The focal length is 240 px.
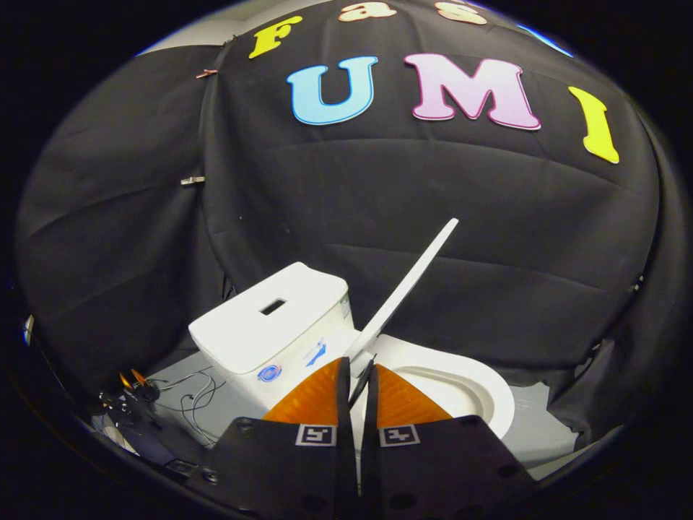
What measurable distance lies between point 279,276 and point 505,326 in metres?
0.762

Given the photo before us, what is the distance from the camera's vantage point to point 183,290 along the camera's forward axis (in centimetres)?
99.6

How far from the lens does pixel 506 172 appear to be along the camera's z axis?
487 millimetres

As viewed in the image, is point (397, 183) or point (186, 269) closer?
point (397, 183)

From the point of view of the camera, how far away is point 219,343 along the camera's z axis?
1.208 ft

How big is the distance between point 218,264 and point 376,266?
0.877m

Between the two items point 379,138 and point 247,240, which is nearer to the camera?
point 379,138

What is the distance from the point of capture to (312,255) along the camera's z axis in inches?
36.62

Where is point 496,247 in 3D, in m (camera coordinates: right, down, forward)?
(0.430, -0.046, 0.586)

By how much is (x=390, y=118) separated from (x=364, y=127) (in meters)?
0.090

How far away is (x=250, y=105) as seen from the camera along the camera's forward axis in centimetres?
75.0

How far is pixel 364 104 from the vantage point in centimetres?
58.3

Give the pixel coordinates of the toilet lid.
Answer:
[408,285]

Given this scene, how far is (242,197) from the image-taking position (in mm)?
995

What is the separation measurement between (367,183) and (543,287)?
673mm

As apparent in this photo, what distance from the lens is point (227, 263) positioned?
43.74 inches

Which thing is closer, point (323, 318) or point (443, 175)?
point (323, 318)

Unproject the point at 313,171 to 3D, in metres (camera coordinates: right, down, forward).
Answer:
(-0.117, -0.352, 0.765)
